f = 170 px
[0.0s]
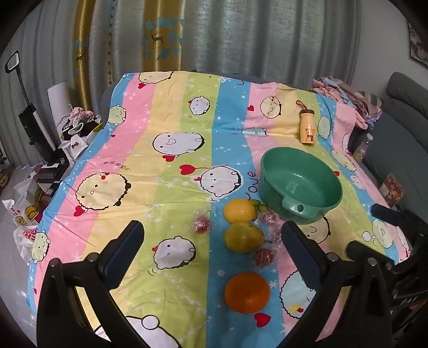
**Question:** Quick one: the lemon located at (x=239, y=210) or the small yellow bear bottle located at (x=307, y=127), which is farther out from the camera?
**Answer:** The more distant is the small yellow bear bottle.

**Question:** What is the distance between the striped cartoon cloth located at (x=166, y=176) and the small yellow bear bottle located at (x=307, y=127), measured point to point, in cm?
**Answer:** About 54.0 cm.

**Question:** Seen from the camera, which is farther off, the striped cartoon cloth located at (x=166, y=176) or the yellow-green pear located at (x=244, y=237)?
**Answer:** My answer is the striped cartoon cloth.

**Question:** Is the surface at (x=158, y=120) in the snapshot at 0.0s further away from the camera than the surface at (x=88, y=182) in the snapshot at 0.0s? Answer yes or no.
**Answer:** Yes.

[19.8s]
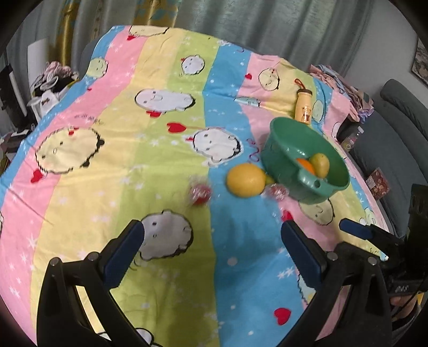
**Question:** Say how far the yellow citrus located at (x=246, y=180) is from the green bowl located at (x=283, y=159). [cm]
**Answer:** 7.7 cm

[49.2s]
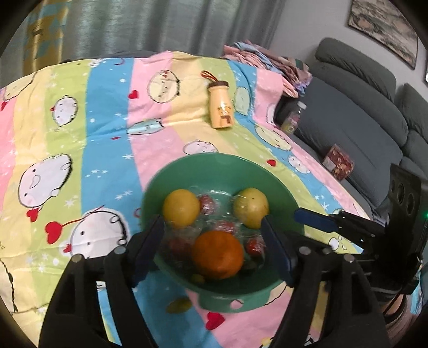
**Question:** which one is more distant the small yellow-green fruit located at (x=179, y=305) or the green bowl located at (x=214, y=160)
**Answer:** That would be the green bowl.

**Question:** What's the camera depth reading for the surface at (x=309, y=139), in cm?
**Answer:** I'd say 64.2 cm.

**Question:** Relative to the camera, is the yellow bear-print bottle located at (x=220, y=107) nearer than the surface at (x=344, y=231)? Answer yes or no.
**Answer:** No.

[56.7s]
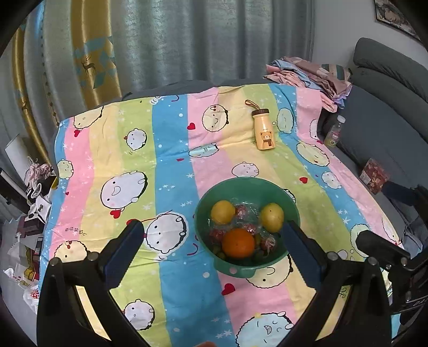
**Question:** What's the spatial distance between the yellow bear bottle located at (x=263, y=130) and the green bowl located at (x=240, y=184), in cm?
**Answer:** They're about 25.0 cm apart.

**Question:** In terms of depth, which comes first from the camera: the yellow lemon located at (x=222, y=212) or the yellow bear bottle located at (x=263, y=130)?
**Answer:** The yellow lemon sits closer.

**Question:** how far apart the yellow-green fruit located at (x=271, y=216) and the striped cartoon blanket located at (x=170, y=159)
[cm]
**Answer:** Best guess: 37.6 cm.

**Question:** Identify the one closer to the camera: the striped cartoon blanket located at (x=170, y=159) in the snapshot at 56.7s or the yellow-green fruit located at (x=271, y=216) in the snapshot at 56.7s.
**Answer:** The yellow-green fruit, I think.

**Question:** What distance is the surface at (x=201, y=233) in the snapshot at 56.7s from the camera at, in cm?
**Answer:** The depth is 29.5 cm.

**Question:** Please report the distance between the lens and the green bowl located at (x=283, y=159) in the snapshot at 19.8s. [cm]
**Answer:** Its depth is about 24.6 cm.

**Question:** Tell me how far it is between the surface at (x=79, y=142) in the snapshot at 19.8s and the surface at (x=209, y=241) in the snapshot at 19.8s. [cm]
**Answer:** About 28.3 cm, straight-line.

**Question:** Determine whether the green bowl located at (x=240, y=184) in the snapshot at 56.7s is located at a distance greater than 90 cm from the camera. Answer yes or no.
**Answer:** No.

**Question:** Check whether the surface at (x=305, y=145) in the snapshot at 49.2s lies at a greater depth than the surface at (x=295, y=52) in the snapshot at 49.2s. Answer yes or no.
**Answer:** No.

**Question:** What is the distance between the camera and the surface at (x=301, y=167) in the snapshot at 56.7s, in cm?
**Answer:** 49.9 cm, roughly.

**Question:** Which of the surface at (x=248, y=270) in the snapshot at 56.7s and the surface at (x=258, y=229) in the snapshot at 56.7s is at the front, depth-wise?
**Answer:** Closer: the surface at (x=248, y=270) in the snapshot at 56.7s

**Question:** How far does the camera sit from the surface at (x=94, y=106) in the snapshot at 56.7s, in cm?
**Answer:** The depth is 67.8 cm.

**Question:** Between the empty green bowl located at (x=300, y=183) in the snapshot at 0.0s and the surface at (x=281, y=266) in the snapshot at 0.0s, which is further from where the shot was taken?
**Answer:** Probably the empty green bowl located at (x=300, y=183) in the snapshot at 0.0s.

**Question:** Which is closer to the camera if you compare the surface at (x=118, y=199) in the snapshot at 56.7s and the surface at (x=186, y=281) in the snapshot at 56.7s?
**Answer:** That would be the surface at (x=186, y=281) in the snapshot at 56.7s.

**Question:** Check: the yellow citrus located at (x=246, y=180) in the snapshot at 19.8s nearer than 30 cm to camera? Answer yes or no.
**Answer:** Yes.

